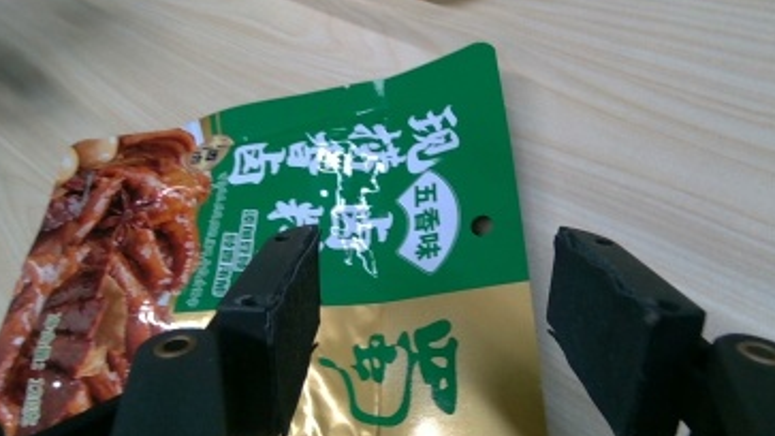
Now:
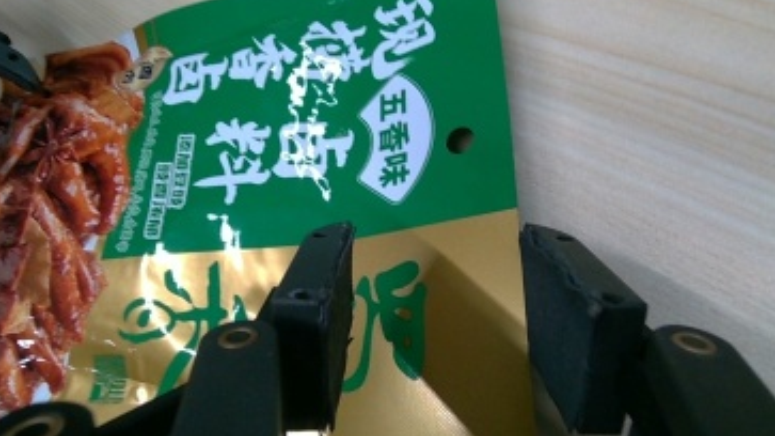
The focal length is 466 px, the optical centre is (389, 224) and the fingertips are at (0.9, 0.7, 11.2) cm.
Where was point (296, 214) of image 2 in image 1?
[344, 280]
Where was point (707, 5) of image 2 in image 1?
[664, 129]
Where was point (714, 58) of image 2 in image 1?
[671, 169]
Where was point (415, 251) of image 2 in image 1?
[447, 311]
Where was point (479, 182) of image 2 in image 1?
[497, 259]
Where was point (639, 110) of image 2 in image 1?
[618, 205]
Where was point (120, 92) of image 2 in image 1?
[189, 171]
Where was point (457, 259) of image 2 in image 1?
[483, 320]
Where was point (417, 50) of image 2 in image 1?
[445, 152]
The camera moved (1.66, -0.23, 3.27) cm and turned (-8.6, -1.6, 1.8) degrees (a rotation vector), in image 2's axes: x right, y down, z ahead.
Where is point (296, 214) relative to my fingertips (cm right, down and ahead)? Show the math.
In image 1: (344, 280)
Lens distortion: small
Corrected for the turn = (344, 280) rotated by (8.6, 1.6, -1.8) degrees = (358, 211)
Parallax in x = 358 − 296 = 62 px
Pixels from centre = 358 − 389 = -31 px
Depth = (focal length × move right − pixels from centre × move ahead) ÷ parallax = (466 × 1.66 − (-31) × 3.27) ÷ 62 = (773.56 − (-101.37)) ÷ 62 = 874.93 ÷ 62 = 14.1 cm
Right of the camera = (x − centre x) × depth ÷ focal length = (296 − 389) × 14.1 ÷ 466 = -2.8 cm
Down from the camera = (y − centre y) × depth ÷ focal length = (214 − 224) × 14.1 ÷ 466 = -0.3 cm
Offset = (right, down, depth) − fingertips = (-2.8, -0.3, 14.1) − (0.9, 0.7, 11.2) = (-3.7, -1.0, 2.9) cm
Would closing now pinch that exact spot? no
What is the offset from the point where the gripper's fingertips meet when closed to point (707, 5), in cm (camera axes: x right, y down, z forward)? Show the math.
In image 1: (664, 129)
Lens distortion: small
Corrected for the turn = (664, 129) rotated by (8.6, 1.6, -1.8) degrees = (690, 41)
Parallax in y = 41 − 5 = 36 px
Pixels from centre = 41 − 224 = -183 px
Depth = (focal length × move down − pixels from centre × move ahead) ÷ parallax = (466 × (-0.23) − (-183) × 3.27) ÷ 36 = (-107.18 − (-598.41)) ÷ 36 = 491.23 ÷ 36 = 13.6 cm
Right of the camera ≈ 9.4 cm
Down from the camera ≈ -6.5 cm
Offset = (right, down, depth) − fingertips = (9.4, -6.5, 13.6) − (0.9, 0.7, 11.2) = (8.5, -7.2, 2.4) cm
Would closing now pinch that exact spot? no
